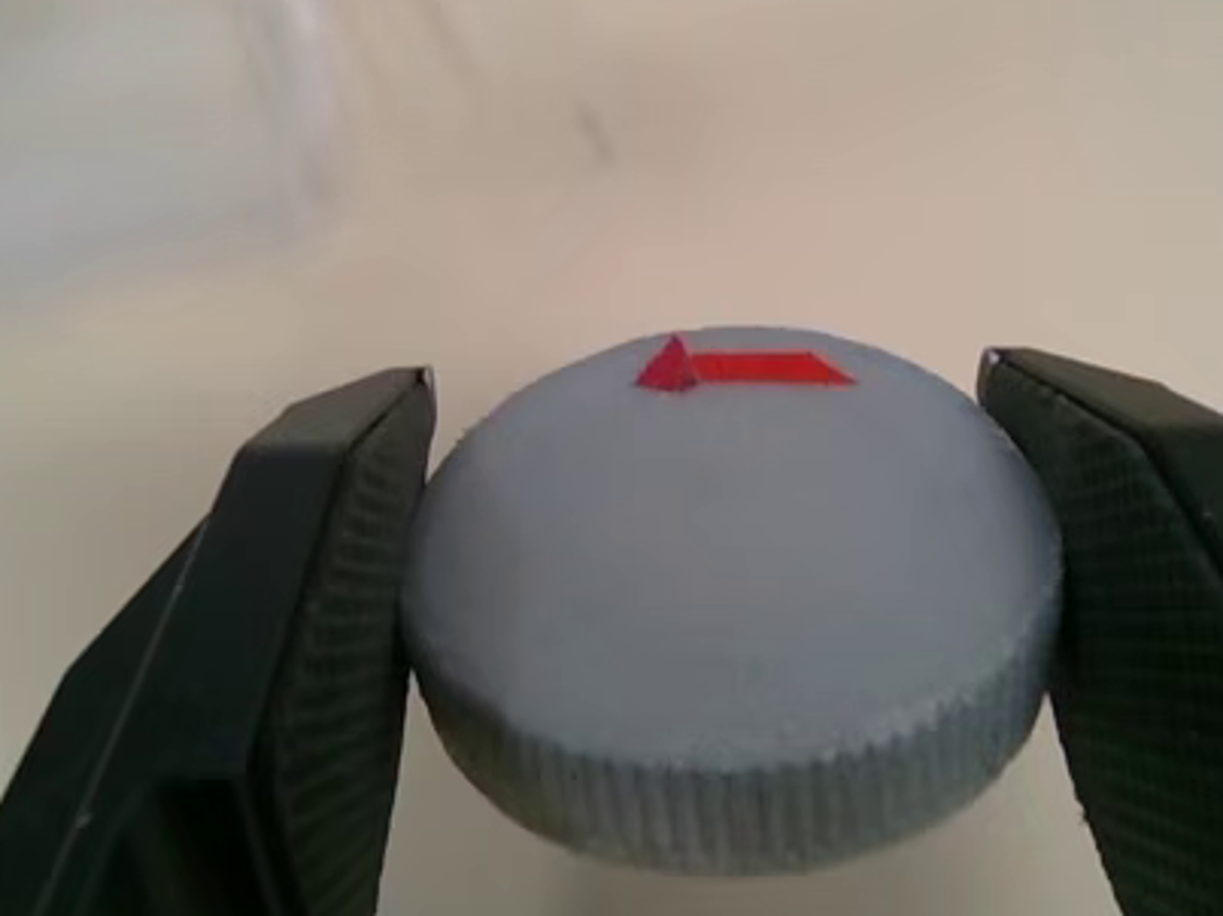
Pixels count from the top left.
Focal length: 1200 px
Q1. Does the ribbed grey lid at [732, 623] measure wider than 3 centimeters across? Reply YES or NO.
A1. YES

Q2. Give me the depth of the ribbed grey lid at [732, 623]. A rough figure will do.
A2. About 0.07 meters.

